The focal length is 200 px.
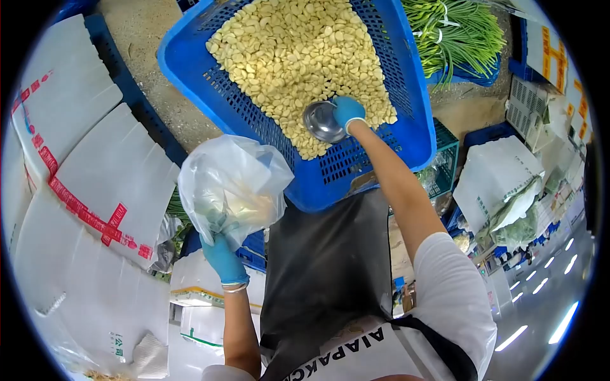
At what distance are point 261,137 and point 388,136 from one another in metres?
0.394

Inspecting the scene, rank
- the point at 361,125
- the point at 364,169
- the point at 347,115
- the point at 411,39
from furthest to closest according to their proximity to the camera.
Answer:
the point at 364,169, the point at 347,115, the point at 361,125, the point at 411,39

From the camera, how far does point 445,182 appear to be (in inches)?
37.82

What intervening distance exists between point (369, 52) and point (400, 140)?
27.8 cm

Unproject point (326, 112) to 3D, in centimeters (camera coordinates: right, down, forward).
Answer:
(8.5, -25.4, 61.4)

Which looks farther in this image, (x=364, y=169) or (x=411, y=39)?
(x=364, y=169)

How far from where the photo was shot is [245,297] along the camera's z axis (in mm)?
350

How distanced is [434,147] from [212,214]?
0.551m

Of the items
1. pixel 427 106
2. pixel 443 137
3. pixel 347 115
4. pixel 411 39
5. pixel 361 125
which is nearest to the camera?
pixel 411 39

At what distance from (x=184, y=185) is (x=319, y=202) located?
0.372 meters

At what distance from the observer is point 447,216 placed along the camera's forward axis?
1.574 m

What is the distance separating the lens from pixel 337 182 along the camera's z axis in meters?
0.589

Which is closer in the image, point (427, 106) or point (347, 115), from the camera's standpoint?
point (427, 106)

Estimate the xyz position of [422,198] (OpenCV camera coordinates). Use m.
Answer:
(0.223, 0.018, 0.311)

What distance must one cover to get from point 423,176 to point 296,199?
0.710 meters

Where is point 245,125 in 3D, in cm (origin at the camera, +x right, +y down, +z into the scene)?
(-12.9, -14.7, 42.5)

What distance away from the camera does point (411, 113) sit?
0.432 m

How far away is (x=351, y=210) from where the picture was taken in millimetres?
502

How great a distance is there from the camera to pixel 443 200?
1.383 meters

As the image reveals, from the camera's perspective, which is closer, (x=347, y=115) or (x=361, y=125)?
(x=361, y=125)

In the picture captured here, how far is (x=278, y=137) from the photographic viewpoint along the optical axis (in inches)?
22.50

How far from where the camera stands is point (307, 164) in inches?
26.65

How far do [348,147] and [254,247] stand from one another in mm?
926
